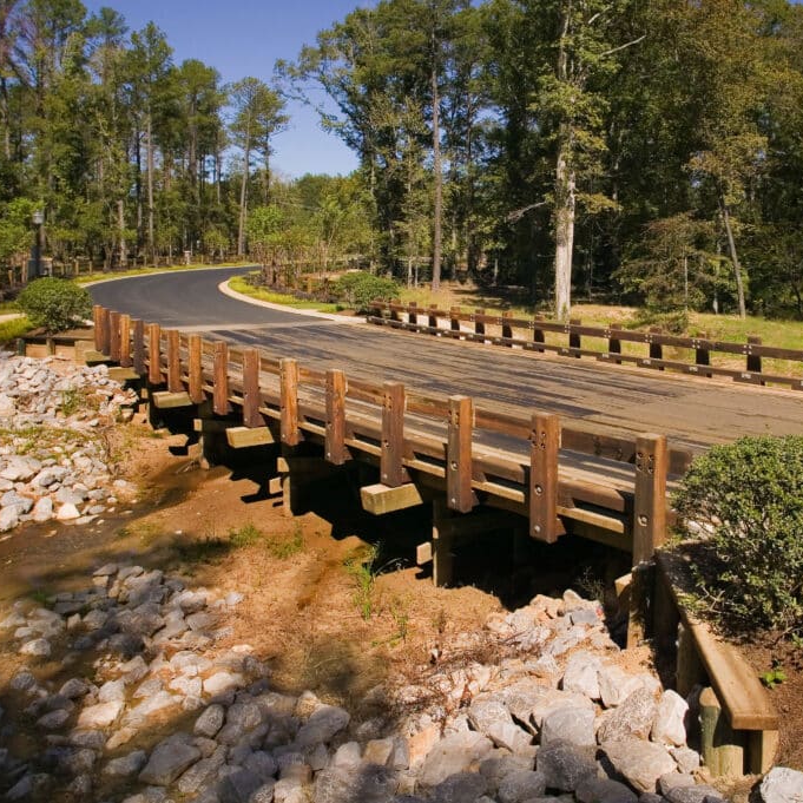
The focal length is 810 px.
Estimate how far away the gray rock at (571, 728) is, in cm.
521.5
